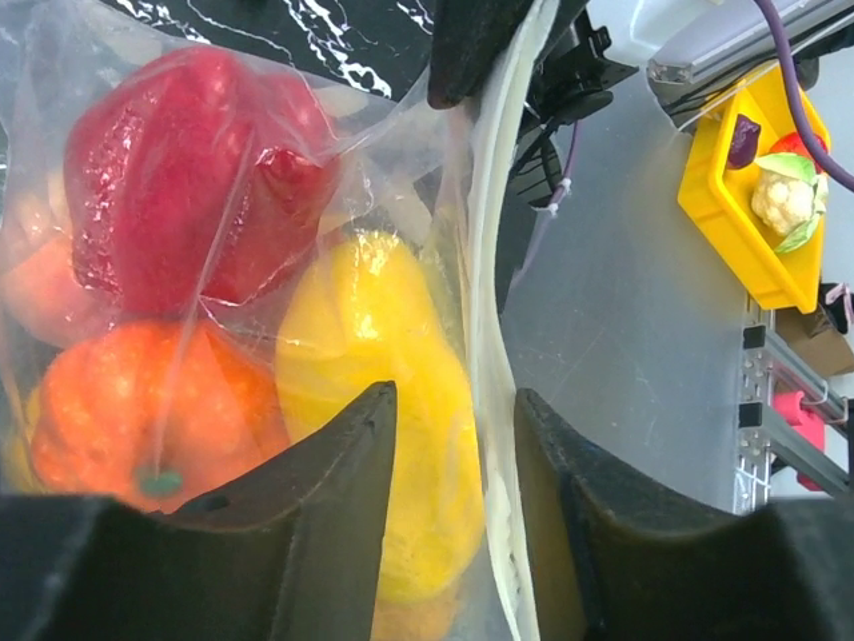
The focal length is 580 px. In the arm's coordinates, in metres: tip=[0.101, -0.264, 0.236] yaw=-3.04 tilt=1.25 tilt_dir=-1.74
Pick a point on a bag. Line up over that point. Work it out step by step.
Bag: at (158, 254)
Where the gripper would land: (197, 443)
Gap right in the picture ~ -0.058 m
Gap up in the picture ~ 0.050 m
Picture right, in the arm's axes = (cos(yaw), sin(yaw)) = (cos(-3.04), sin(-3.04)) = (-0.995, -0.101)
Picture up, in the arm's axes = (-sin(yaw), cos(yaw)) = (0.101, -0.995)
Move = gap right * picture right + gap up * picture up = -0.058 * (-0.995, -0.101) + 0.050 * (0.101, -0.995) = (0.063, -0.044) m
Goal = tip + move = (0.101, -0.264) + (0.063, -0.044) = (0.164, -0.308) m
Length of the move = sqrt(0.063**2 + (-0.044)**2) = 0.077 m
Lined up already (within 0.02 m)? 0.077 >= 0.02, so no
